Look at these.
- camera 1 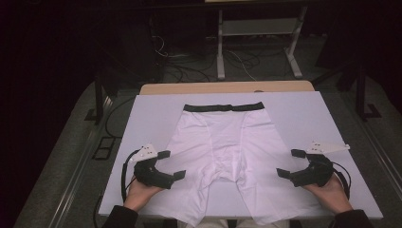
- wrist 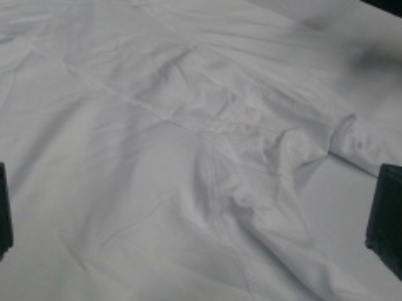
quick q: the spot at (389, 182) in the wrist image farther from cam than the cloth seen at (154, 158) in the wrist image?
no
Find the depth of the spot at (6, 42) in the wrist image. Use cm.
24.6 cm
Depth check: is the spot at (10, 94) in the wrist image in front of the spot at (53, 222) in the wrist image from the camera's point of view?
no
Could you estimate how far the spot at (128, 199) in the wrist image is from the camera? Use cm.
18.4 cm
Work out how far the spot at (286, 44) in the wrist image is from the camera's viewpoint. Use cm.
37.6 cm
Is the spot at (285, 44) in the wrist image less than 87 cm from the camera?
yes
